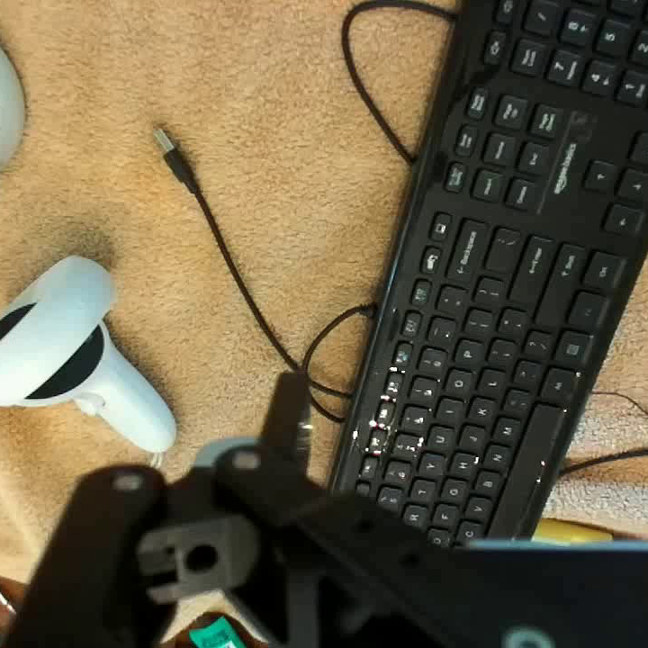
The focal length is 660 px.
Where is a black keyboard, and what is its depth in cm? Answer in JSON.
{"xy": [576, 84], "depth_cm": 33.0}
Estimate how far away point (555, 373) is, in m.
0.383
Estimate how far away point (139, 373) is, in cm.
41.5
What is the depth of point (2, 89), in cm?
33.9
